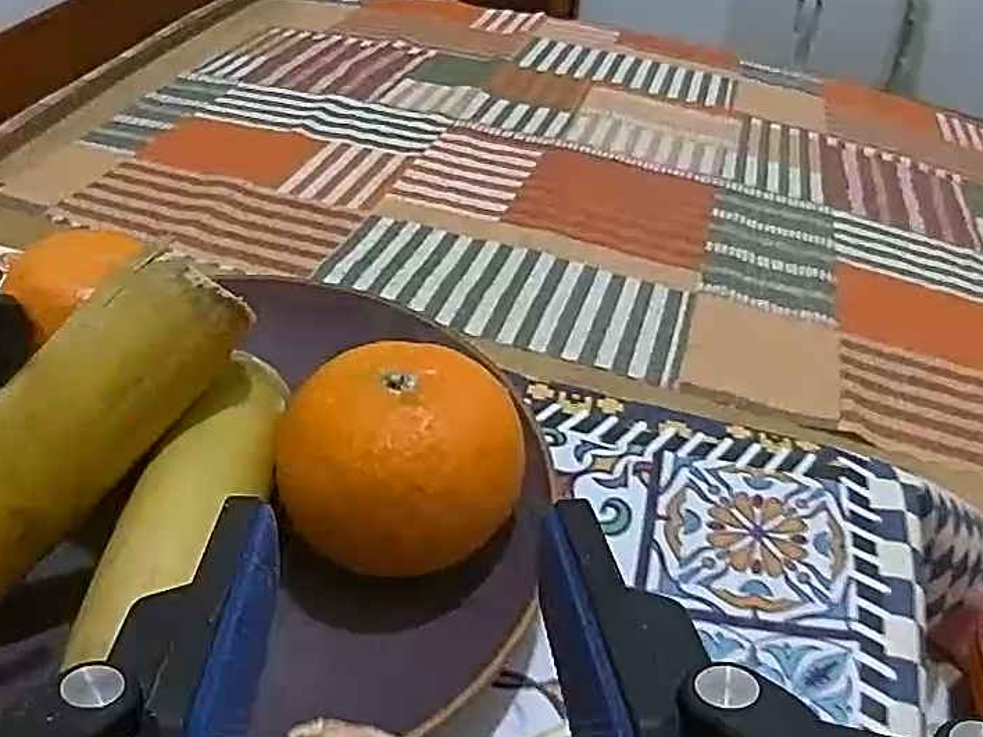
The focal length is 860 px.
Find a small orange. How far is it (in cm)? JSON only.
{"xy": [406, 440], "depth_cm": 19.8}
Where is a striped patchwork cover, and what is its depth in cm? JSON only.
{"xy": [668, 215], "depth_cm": 77.8}
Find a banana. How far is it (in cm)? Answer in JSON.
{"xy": [213, 460], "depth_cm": 20.4}
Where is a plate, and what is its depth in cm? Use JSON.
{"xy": [374, 654], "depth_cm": 19.6}
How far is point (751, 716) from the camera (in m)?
0.071
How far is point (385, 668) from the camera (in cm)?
19.0
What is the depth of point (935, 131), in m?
1.004
